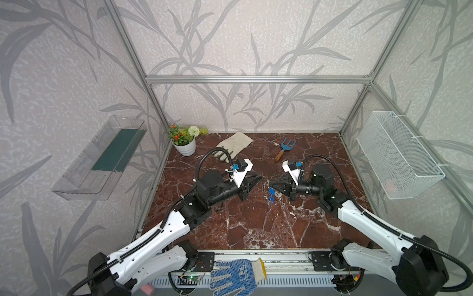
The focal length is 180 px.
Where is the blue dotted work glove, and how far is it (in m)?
(246, 271), 0.725 m
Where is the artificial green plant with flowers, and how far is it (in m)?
(182, 135), 0.997 m
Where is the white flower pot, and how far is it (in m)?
(188, 149), 1.059 m
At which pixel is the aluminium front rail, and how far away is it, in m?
(285, 270), 0.741 m
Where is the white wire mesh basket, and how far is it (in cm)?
(405, 168), 64.0 cm
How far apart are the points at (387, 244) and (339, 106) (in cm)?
88.3
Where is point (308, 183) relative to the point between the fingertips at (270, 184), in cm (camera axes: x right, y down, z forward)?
13.3, -1.6, -5.3
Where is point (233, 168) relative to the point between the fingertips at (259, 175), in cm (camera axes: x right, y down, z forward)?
-8.4, -3.9, -12.0
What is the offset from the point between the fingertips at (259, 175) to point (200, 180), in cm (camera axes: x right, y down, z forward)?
-17.2, -0.9, -15.3
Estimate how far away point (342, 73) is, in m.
0.97
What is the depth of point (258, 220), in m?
0.87
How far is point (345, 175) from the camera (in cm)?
103.0
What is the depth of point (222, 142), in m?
1.16
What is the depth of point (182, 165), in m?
1.08
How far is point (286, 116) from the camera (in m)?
1.20
